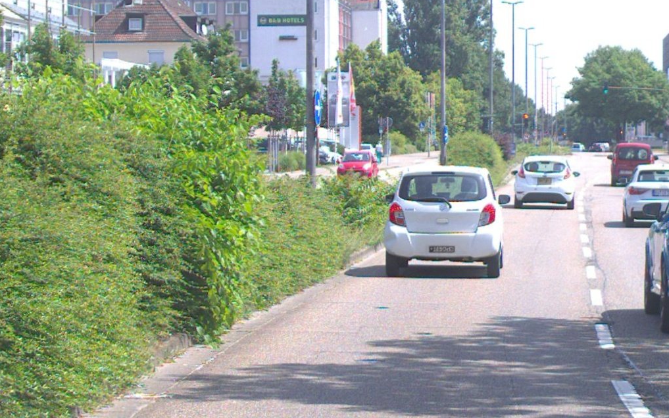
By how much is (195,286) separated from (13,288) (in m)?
6.81

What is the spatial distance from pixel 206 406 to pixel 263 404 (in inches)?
18.8

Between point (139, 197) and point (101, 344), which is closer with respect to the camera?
point (101, 344)

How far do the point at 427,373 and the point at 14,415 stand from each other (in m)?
6.53

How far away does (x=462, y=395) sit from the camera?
1583 centimetres

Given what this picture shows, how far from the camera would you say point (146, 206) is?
15.2 metres

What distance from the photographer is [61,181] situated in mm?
14119

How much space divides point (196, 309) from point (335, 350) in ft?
4.17

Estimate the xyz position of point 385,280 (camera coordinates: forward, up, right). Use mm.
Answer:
(30586, -959, 697)

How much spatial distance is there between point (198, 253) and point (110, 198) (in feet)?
12.9

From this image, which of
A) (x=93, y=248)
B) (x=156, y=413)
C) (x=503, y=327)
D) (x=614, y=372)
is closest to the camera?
(x=93, y=248)

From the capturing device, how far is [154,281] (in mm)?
15193

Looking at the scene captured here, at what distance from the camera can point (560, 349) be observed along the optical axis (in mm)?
19811

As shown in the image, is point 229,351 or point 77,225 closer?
point 77,225

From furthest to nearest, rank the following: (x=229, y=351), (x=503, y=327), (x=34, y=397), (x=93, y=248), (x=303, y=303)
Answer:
(x=303, y=303)
(x=503, y=327)
(x=229, y=351)
(x=93, y=248)
(x=34, y=397)

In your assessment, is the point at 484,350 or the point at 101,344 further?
the point at 484,350

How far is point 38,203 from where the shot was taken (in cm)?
1334

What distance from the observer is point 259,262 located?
19478mm

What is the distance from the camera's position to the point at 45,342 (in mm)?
11898

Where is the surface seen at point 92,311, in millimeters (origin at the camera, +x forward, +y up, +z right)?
(12273, -554, -1311)

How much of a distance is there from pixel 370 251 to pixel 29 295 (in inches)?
814

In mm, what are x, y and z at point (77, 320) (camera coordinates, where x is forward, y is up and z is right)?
(12118, -593, -1376)

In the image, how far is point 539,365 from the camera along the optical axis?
18.5m
